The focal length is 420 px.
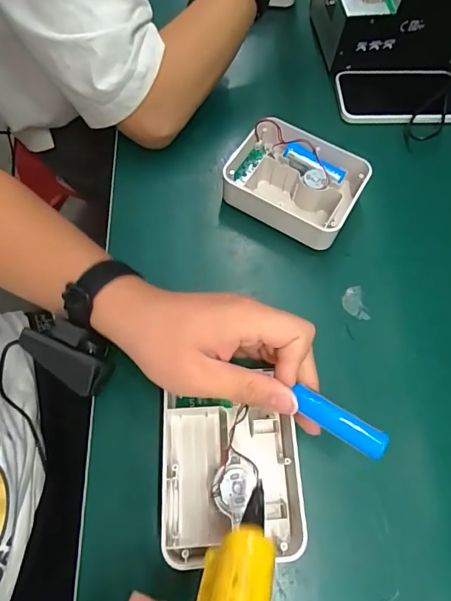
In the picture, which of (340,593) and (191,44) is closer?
(340,593)

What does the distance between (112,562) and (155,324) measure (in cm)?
20.2

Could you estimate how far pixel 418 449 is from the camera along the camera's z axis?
1.199ft

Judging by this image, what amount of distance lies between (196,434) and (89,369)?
0.360 ft

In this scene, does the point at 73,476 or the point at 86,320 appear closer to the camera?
the point at 86,320

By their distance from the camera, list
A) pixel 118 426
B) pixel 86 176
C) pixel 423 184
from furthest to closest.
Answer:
pixel 86 176, pixel 423 184, pixel 118 426

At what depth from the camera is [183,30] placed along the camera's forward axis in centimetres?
39.0

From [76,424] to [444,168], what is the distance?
0.509 metres

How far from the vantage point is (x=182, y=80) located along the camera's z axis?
39.6 centimetres

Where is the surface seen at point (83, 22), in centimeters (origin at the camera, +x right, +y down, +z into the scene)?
(-12.3, -24.3, 35.0)

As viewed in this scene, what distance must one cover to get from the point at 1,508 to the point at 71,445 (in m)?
0.128

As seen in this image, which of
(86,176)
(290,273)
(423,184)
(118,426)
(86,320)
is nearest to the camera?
(86,320)

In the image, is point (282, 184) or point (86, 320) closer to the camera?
point (86, 320)

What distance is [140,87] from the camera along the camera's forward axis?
1.249ft

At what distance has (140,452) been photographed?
1.235ft

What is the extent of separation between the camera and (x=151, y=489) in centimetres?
37.3

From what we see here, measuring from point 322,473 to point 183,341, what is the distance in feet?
0.565

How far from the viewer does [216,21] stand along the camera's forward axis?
15.23 inches

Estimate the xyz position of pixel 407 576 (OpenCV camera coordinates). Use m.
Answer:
(0.137, 0.204, 0.335)

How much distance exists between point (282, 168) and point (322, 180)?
0.042 m

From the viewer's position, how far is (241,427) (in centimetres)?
35.3

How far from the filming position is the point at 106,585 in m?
0.346

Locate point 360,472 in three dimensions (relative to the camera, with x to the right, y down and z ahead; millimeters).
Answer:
(112, 140, 362)
